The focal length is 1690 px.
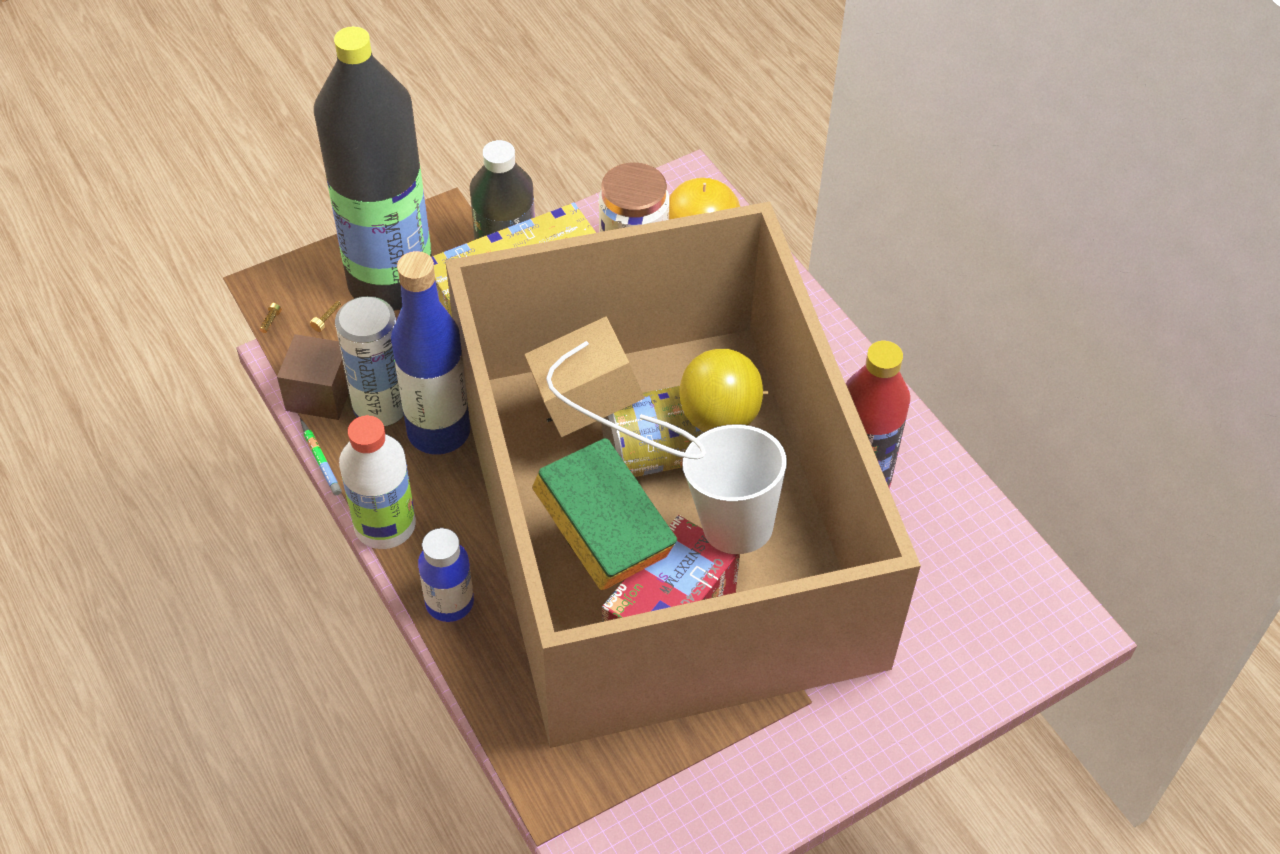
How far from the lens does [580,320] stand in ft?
5.201

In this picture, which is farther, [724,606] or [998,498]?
[998,498]

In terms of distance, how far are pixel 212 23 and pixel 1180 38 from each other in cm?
189.8

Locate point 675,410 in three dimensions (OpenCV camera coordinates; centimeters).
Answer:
(3.2, -1.5, 151.2)

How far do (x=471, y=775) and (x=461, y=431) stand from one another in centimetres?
62.9

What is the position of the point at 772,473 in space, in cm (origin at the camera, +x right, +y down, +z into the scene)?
(11.1, 3.9, 141.0)

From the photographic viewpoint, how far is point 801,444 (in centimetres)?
155.2

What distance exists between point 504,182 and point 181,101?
1307 mm

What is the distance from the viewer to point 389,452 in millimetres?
1430

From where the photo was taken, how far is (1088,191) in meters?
1.563

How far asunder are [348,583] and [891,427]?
38.14 inches

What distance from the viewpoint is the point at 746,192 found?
2.614 m

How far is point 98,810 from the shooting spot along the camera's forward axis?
6.568 feet

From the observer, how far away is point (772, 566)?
1.502 meters

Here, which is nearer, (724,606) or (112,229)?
(724,606)

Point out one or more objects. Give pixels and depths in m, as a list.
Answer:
- bolt (270, 317): 1.657 m
- pen (321, 460): 1.558 m

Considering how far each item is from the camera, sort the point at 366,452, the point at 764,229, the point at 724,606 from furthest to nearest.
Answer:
the point at 764,229 > the point at 366,452 > the point at 724,606

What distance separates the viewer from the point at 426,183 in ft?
8.588
